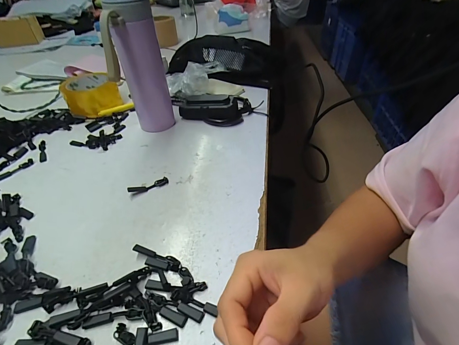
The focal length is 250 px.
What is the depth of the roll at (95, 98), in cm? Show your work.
Endpoints: (68, 107), (116, 83)
Actual size ≈ 11.1 cm
Apparent size = √((116 − 68)² + (107 − 83)²) = 54 px
Distance from the camera = focal length × actual size ÷ apparent size = 250 × 11.1 ÷ 54 = 51.4 cm
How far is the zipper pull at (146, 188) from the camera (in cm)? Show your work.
Endpoints: (128, 192), (168, 180)
Actual size ≈ 5.8 cm
Apparent size = √((168 − 128)² + (192 − 180)²) = 42 px
Distance from the camera = focal length × actual size ÷ apparent size = 250 × 5.8 ÷ 42 = 34.5 cm
